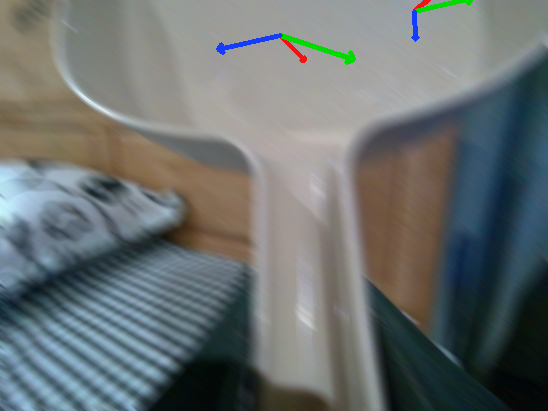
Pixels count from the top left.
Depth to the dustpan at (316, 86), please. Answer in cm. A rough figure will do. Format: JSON {"estimate_cm": 18}
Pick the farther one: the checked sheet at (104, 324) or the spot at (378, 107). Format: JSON {"estimate": "checked sheet at (104, 324)"}
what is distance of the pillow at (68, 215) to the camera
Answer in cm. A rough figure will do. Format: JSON {"estimate_cm": 57}
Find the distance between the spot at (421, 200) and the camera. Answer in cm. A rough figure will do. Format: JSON {"estimate_cm": 52}
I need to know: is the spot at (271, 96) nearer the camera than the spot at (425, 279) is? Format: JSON {"estimate": true}
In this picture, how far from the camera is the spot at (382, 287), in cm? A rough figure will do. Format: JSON {"estimate_cm": 58}
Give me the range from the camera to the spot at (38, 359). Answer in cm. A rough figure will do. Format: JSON {"estimate_cm": 43}
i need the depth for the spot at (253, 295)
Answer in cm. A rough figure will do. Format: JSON {"estimate_cm": 9}
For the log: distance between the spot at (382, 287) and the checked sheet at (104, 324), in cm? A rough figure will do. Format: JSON {"estimate_cm": 44}
